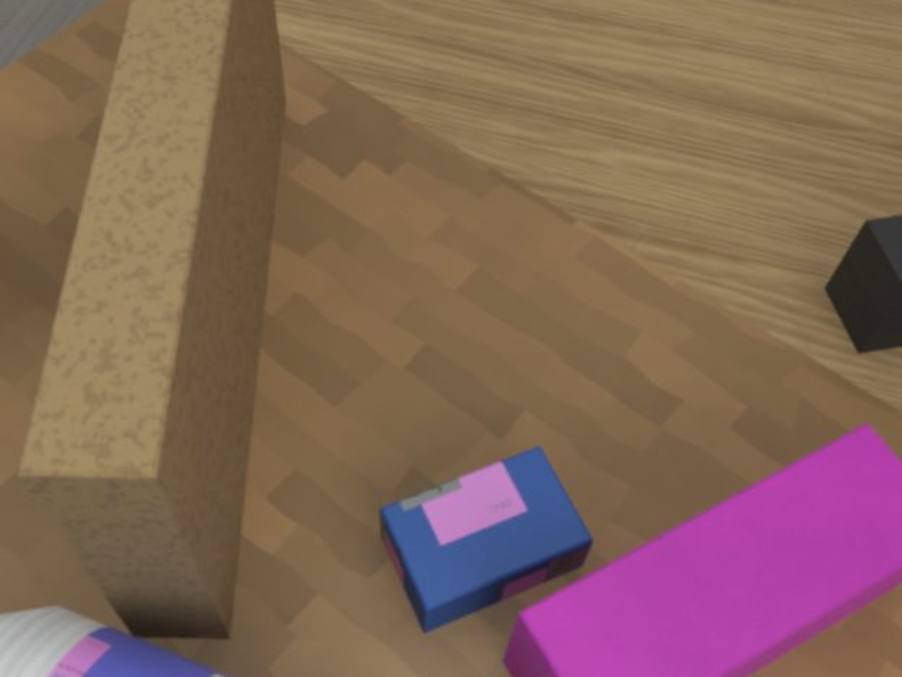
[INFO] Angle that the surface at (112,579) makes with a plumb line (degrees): 0
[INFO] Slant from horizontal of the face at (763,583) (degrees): 0
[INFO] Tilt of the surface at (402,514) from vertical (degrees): 90
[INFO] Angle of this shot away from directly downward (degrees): 33
